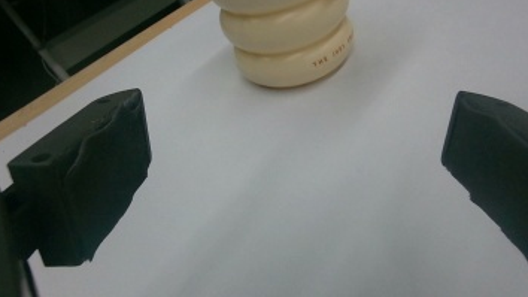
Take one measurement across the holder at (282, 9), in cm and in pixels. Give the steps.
Real span ~ 9.4 cm
Opposite edges: (220, 18), (348, 4)
Span in pixels = sqrt((348 - 220)**2 + (18 - 4)**2) = 129 px
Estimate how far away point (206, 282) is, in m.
0.162
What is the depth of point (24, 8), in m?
1.359
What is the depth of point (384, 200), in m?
0.172
